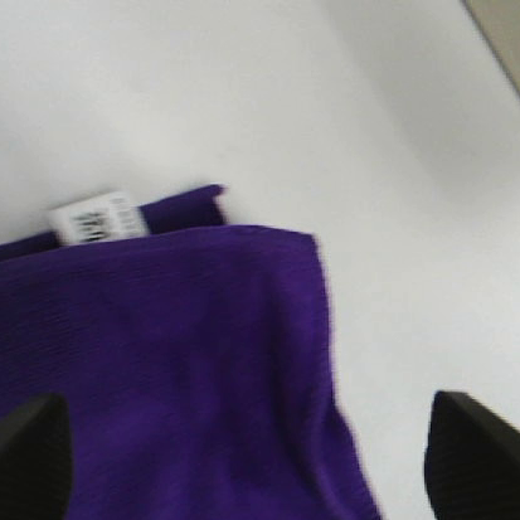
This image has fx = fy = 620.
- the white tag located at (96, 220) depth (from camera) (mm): 206
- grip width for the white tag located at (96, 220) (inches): 0.6
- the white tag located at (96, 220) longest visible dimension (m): 0.030
